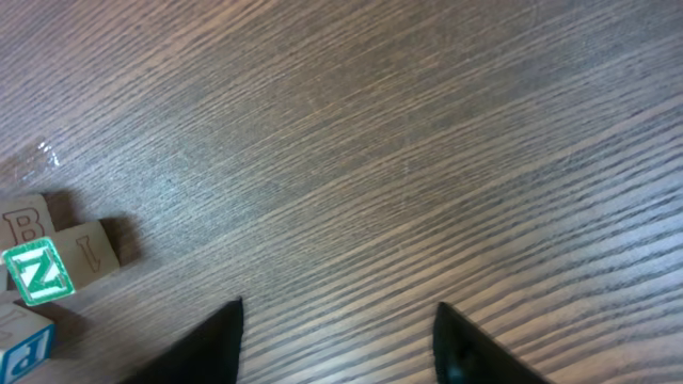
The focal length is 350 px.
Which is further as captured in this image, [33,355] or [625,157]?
[33,355]

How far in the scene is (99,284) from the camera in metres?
0.20

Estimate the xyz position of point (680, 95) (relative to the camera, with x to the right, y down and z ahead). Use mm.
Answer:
(142, -40, 143)

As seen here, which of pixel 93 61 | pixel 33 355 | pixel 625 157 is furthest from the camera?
pixel 33 355

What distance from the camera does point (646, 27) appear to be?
140 mm

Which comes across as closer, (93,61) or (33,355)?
(93,61)

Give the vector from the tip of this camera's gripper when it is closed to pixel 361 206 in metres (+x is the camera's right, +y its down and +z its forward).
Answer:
(0.011, -0.028, 0.073)

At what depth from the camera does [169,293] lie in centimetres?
19.1

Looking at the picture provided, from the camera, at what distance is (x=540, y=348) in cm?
17.1

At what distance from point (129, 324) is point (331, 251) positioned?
12.8cm

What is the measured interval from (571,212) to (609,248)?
0.03 metres

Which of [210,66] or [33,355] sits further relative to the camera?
[33,355]

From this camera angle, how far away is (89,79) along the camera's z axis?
17.2 centimetres

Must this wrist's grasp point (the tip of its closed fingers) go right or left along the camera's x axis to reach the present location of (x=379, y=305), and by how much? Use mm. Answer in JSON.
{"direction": "right", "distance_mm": 21}

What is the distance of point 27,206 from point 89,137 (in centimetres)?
4.8

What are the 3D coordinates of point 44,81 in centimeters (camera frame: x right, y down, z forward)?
(-15.0, -5.6, 17.5)

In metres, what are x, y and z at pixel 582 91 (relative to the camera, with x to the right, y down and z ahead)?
(0.105, -0.043, 0.147)

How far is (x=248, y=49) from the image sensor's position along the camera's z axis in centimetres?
16.0

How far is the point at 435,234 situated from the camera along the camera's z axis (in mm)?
166

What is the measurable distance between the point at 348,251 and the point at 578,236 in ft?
0.35

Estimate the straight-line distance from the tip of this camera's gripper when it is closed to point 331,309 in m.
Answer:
0.09

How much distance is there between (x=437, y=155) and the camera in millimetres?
159

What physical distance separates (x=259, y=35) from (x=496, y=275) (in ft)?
0.52

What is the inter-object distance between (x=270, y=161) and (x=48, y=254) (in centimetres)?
11.1

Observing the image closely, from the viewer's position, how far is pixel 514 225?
0.16m

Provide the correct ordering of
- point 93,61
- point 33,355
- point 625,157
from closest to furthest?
point 625,157 < point 93,61 < point 33,355

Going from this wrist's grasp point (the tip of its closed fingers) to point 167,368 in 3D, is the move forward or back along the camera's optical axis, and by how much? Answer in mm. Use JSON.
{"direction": "back", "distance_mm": 36}
